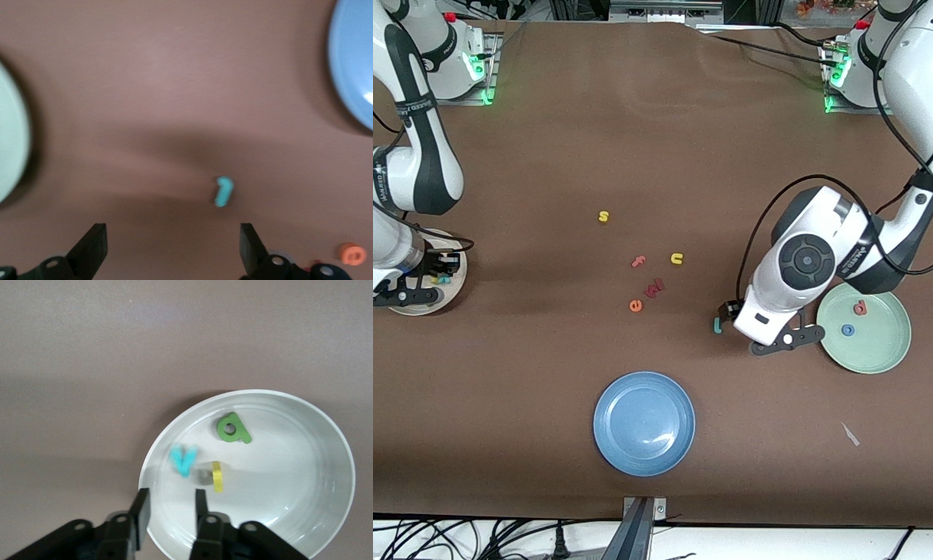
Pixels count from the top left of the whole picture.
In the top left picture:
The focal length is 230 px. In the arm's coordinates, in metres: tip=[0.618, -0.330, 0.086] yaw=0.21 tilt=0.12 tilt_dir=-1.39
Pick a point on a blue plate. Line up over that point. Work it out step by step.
Blue plate: at (355, 64)
Spot straight below the gripper: (179, 181)
Offset right in the picture ~ 0.178 m
Offset up in the picture ~ 0.122 m
Picture right, in the arm's axes = (cos(yaw), sin(yaw)) = (cos(0.21), sin(0.21)) = (0.978, 0.208)
Picture up, in the arm's axes = (-sin(yaw), cos(yaw)) = (-0.208, 0.978)
Move = offset right * picture right + offset up * picture up = 0.178 * (0.978, 0.208) + 0.122 * (-0.208, 0.978) = (0.149, 0.156) m
Target = tip + move = (0.618, -0.330) + (0.149, 0.156) = (0.767, -0.174) m
Length of the move = sqrt(0.149**2 + 0.156**2) = 0.216 m
Lined up before moving (within 0.02 m)? 0.216 >= 0.02, so no
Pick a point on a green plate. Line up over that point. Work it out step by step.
Green plate: at (9, 146)
Spot straight below the gripper: (179, 181)
Offset right in the picture ~ -0.172 m
Offset up in the picture ~ 0.047 m
Picture right, in the arm's axes = (cos(yaw), sin(yaw)) = (cos(0.21), sin(0.21)) = (0.978, 0.208)
Picture up, in the arm's axes = (-sin(yaw), cos(yaw)) = (-0.208, 0.978)
Move = offset right * picture right + offset up * picture up = -0.172 * (0.978, 0.208) + 0.047 * (-0.208, 0.978) = (-0.178, 0.010) m
Target = tip + move = (0.618, -0.330) + (-0.178, 0.010) = (0.440, -0.320) m
Length of the move = sqrt((-0.178)**2 + 0.010**2) = 0.178 m
Lined up before moving (within 0.02 m)? 0.178 >= 0.02, so no
